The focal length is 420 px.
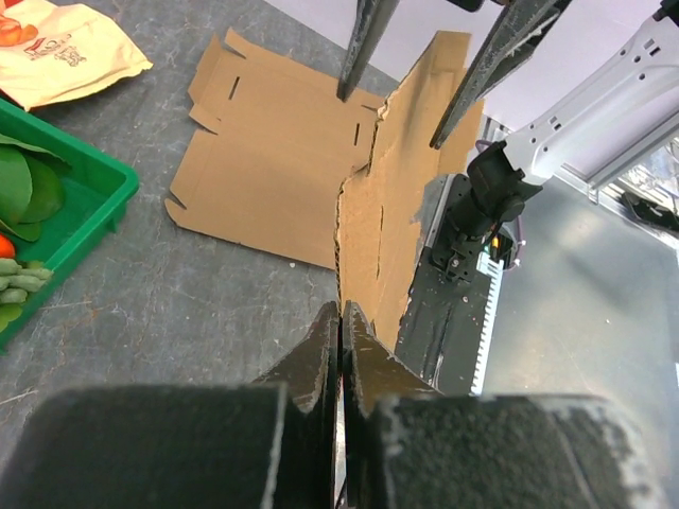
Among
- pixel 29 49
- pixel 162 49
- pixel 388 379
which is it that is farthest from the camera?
pixel 162 49

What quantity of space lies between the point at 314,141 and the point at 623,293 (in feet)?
1.92

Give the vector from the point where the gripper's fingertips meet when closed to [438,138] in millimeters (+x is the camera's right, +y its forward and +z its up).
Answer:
(43, 31, 70)

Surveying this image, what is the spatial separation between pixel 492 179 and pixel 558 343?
0.27 meters

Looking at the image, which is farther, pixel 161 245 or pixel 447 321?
pixel 447 321

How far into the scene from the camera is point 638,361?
0.65 meters

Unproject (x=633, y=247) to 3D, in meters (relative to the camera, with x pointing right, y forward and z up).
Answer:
(0.553, 0.792, 0.015)

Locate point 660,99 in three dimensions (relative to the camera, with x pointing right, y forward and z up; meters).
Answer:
(0.524, 0.686, 0.261)

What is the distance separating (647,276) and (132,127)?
2.914 feet

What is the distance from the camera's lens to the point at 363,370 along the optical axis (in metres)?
0.08

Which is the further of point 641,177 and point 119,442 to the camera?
point 641,177

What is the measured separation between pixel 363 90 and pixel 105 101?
1.296 feet

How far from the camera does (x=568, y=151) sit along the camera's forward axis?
47.6cm

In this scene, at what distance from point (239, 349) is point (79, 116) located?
34.9cm

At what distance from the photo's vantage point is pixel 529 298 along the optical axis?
2.052ft

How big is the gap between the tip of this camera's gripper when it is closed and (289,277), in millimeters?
357

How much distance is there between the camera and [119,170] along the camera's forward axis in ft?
1.37

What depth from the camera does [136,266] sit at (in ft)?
1.45

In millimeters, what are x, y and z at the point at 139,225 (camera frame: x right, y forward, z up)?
(-232, 464, 34)

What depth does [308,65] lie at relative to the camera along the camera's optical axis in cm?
70.7

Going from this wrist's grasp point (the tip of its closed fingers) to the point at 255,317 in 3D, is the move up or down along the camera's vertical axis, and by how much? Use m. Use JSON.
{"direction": "down", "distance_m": 0.049}

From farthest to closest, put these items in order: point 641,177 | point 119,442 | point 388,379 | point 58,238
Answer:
point 641,177 > point 58,238 > point 388,379 > point 119,442

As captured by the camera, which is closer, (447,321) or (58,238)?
(58,238)

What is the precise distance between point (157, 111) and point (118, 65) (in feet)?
0.22

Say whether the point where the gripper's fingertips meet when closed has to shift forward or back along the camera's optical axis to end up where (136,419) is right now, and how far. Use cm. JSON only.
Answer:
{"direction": "back", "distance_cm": 11.7}

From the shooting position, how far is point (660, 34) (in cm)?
39.2

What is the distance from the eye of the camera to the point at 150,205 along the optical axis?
1.577 ft
